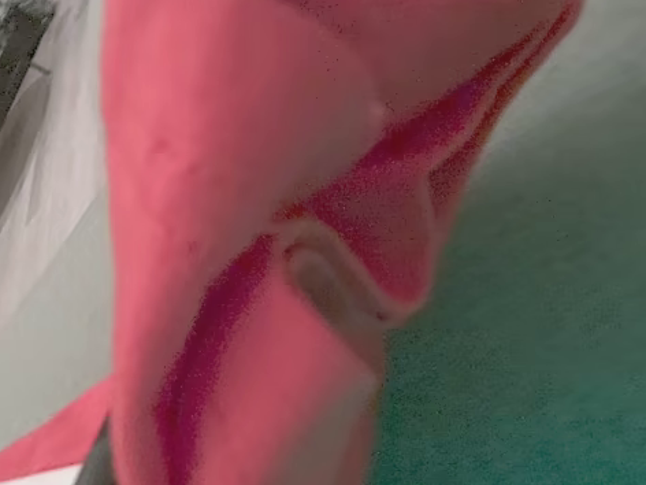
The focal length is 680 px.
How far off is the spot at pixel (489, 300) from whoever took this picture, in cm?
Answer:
15.2
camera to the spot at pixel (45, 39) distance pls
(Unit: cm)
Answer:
281.4
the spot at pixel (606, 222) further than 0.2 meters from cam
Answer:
no
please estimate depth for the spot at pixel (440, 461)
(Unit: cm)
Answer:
14.7
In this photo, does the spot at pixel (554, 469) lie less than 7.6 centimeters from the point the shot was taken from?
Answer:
no
